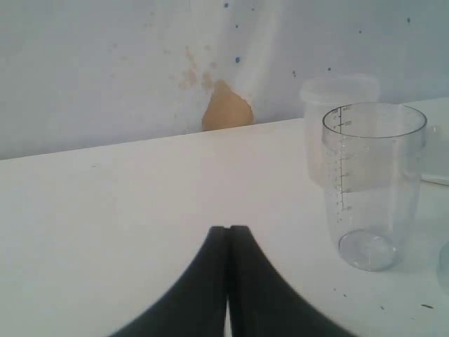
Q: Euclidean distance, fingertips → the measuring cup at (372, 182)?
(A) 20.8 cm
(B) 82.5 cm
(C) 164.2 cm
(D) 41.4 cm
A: (A) 20.8 cm
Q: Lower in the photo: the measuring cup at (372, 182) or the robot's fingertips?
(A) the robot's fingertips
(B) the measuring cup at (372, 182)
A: (A) the robot's fingertips
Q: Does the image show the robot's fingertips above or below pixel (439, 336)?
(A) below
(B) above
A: (B) above
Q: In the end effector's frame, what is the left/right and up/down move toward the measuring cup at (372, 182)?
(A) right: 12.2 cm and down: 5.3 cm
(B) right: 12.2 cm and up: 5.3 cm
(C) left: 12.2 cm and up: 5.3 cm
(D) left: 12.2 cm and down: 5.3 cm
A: (A) right: 12.2 cm and down: 5.3 cm
